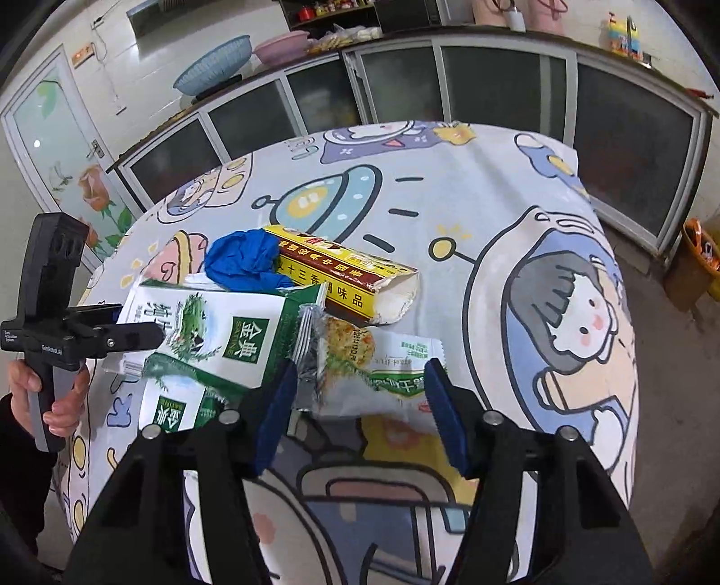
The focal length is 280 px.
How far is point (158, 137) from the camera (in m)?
0.919
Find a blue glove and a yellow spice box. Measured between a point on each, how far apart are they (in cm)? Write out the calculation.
Blue glove: at (238, 261), depth: about 17.0 cm
Yellow spice box: at (378, 289), depth: about 15.1 cm
Difference in the image plane: about 9.2 cm
Depth difference = 17.0 - 15.1 = 1.9 cm
Straight-line distance = sqrt(difference in the image plane^2 + depth difference^2) = sqrt(9.2^2 + 1.9^2) = 9.4 cm
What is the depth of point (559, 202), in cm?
21.8
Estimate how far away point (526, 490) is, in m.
0.097
